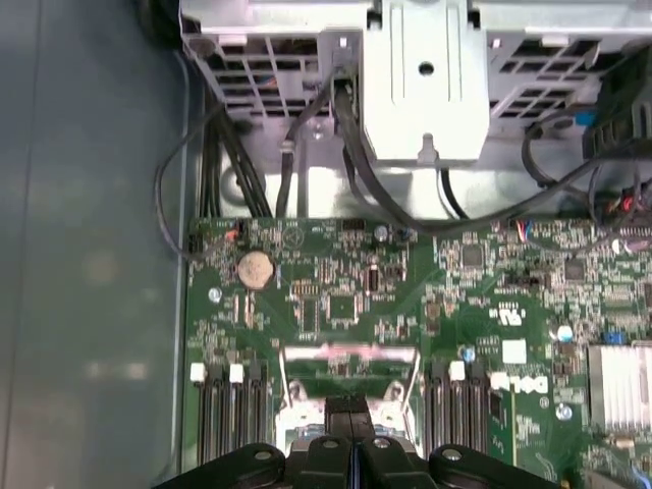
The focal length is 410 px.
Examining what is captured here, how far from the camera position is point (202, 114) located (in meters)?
0.240

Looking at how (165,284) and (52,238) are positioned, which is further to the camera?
(165,284)

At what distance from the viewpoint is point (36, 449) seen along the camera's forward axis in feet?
0.384

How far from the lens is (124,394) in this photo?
16.8 cm

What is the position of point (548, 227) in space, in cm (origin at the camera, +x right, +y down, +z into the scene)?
(12.9, -1.2, 23.1)

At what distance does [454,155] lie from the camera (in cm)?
15.2

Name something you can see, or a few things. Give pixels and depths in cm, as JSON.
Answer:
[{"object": "drive cage", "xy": [423, 80], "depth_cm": 15.5}]

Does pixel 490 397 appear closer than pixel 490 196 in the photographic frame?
Yes

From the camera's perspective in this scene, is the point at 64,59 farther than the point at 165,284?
No

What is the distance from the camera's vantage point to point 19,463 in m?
0.111

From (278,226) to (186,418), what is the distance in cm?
11.8

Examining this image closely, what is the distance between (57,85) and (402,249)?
0.572 ft

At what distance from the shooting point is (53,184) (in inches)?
4.94

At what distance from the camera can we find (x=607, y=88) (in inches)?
7.23

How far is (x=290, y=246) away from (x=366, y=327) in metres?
0.063

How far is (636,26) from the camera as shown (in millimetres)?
159

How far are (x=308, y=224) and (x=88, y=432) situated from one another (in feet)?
0.467

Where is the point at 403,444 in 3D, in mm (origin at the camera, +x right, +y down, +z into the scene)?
(22, 54, 110)
